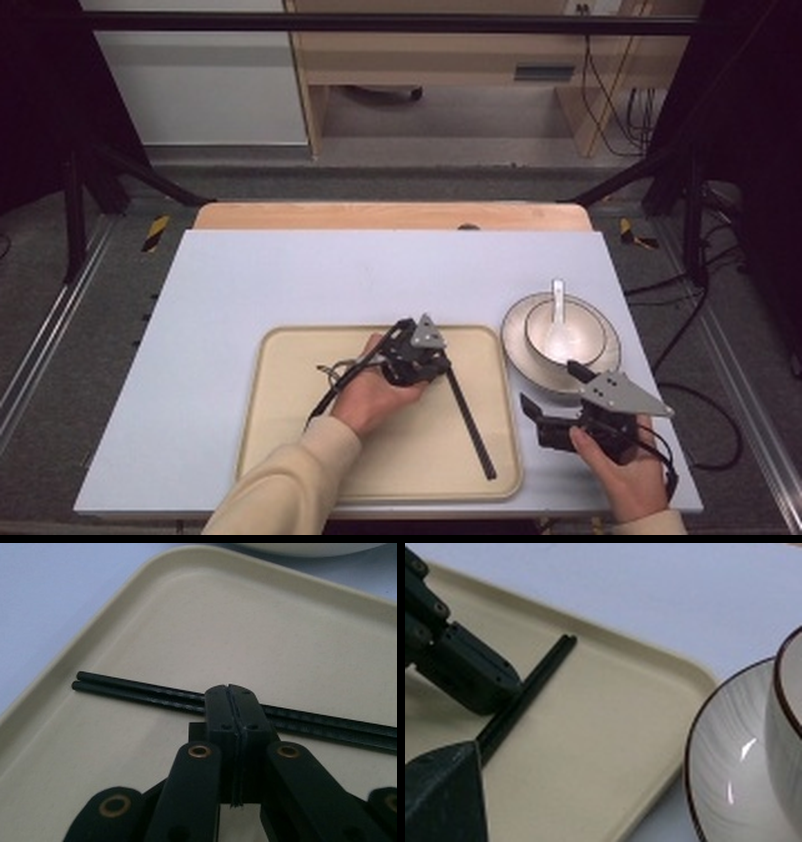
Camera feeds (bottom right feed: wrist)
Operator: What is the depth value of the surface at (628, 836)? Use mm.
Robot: The depth is 180 millimeters.
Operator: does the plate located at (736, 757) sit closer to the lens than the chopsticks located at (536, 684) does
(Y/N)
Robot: Y
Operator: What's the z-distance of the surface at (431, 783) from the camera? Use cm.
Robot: The camera is 8.2 centimeters from the surface at (431, 783).
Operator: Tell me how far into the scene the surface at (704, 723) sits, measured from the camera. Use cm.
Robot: About 18.7 centimeters.
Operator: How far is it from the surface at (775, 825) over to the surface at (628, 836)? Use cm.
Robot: approx 5.3 centimeters
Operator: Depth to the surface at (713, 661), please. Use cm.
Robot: The depth is 27.3 centimeters.
